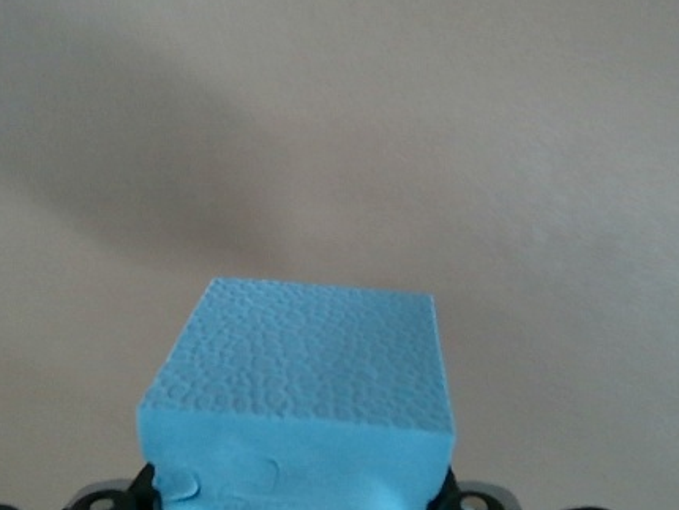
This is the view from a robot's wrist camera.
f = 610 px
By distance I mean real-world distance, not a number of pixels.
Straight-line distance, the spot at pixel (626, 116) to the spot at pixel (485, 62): 7 cm.
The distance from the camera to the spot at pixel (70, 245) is 28 cm.
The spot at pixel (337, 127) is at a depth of 27 cm.
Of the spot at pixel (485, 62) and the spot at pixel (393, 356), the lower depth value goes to the spot at pixel (393, 356).
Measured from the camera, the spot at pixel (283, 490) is 12 cm away.
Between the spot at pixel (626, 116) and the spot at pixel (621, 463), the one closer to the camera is the spot at pixel (626, 116).
